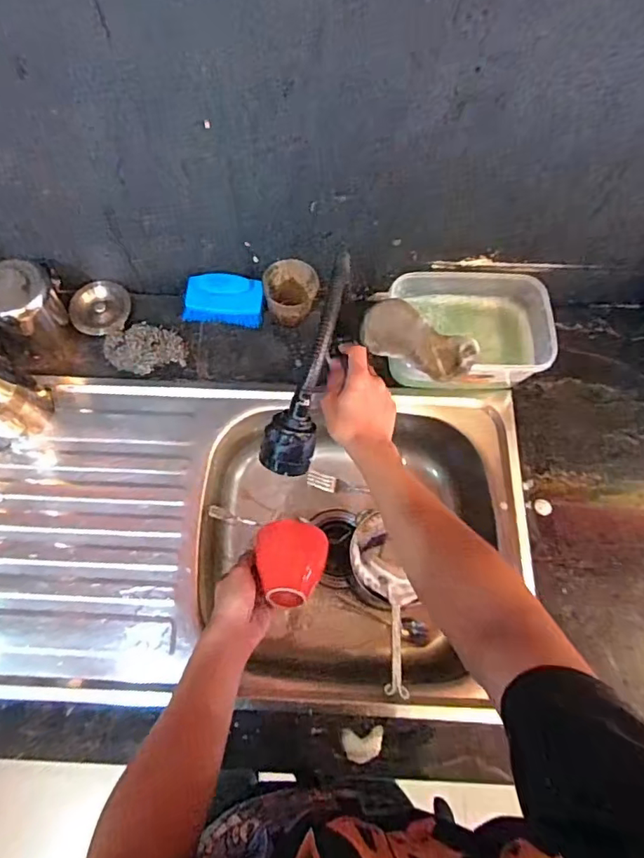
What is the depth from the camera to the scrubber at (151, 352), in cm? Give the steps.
Opposite edges: (105, 359), (184, 340)
Real size parallel to the image plane ≈ 11.2 cm
Size in the image = √((184 − 105)² + (359 − 340)²) = 81 px
Focal length ≈ 530 px
Depth = focal length × real size ÷ size in the image = 530 × 11.2 ÷ 81 = 73.3 cm
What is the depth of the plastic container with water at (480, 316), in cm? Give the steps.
Opposite edges: (389, 360), (556, 359)
Real size parallel to the image plane ≈ 22.1 cm
Size in the image = √((556 − 389)² + (360 − 359)²) = 167 px
Depth = focal length × real size ÷ size in the image = 530 × 22.1 ÷ 167 = 70.1 cm
